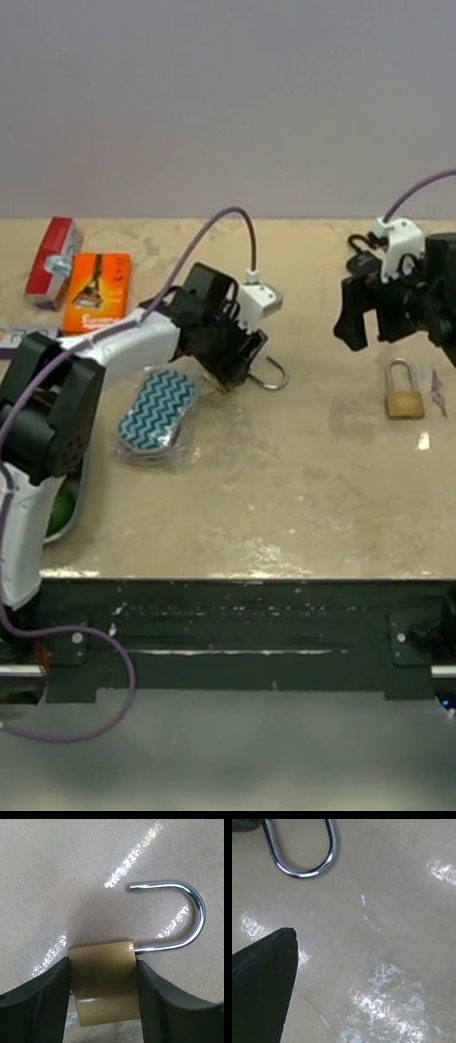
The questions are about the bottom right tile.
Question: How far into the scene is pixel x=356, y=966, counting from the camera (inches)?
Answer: 12 in.

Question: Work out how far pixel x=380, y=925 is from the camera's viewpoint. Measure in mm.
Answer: 308 mm.

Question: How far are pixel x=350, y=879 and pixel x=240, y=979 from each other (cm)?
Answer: 21 cm.

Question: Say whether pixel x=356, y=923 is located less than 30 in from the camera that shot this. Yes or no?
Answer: Yes.

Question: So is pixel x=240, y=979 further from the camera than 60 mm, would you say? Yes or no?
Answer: Yes.

